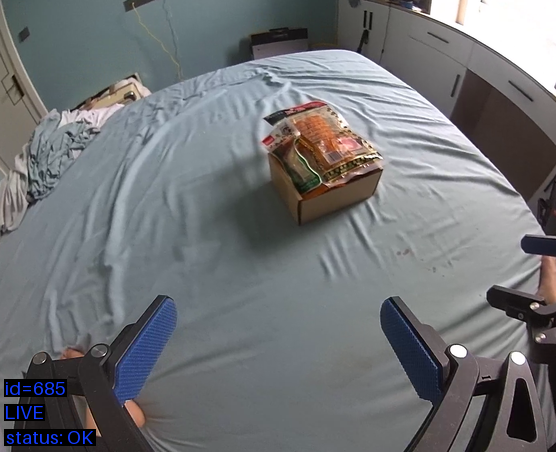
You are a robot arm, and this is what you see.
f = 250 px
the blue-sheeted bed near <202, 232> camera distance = 0.45 m
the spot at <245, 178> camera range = 0.51 m
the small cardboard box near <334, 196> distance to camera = 0.41 m
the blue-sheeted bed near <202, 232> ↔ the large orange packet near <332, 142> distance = 0.28 m
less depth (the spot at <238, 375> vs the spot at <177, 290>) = The spot at <238, 375>
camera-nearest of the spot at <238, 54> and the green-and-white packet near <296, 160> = The green-and-white packet near <296, 160>
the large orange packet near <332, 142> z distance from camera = 0.39 m
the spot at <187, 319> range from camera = 0.36 m
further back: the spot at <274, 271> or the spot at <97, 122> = The spot at <97, 122>
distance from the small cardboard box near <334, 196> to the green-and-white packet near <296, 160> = 0.09 m
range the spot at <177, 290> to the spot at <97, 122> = 0.84 m
